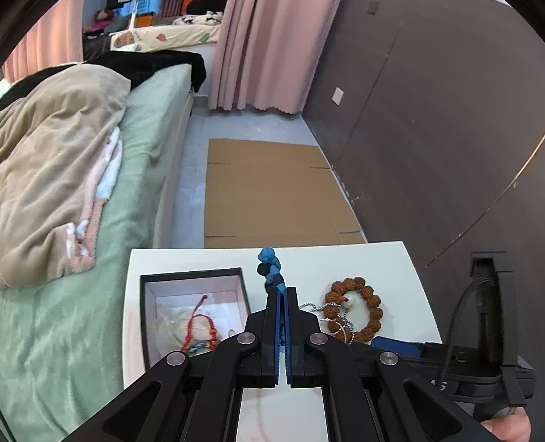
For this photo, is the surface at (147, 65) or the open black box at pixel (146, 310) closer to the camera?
The open black box at pixel (146, 310) is nearer the lens.
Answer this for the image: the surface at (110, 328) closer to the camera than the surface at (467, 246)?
yes
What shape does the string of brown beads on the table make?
A round ring
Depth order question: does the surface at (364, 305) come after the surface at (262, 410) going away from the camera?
yes
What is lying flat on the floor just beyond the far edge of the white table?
It is a flat brown sheet that looks like cardboard.
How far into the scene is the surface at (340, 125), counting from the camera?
Maybe 1.137 m.
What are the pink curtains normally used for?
They are normally used to cover a window or doorway for privacy or to block light.
